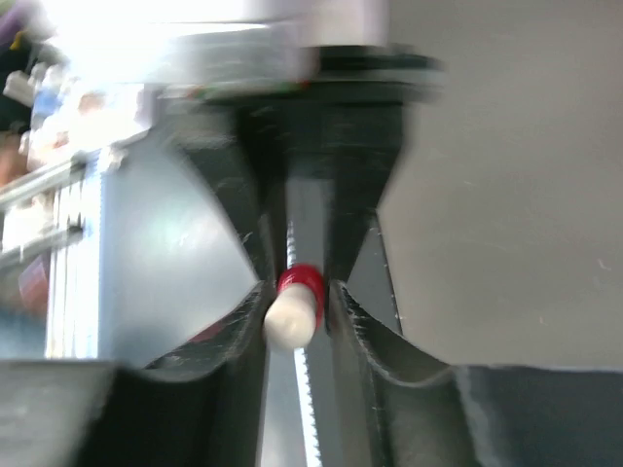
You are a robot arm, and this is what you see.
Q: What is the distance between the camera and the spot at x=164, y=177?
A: 602 millimetres.
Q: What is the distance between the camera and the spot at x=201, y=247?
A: 542 millimetres.
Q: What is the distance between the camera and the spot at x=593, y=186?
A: 358 millimetres.
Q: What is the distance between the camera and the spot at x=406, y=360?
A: 79 millimetres.
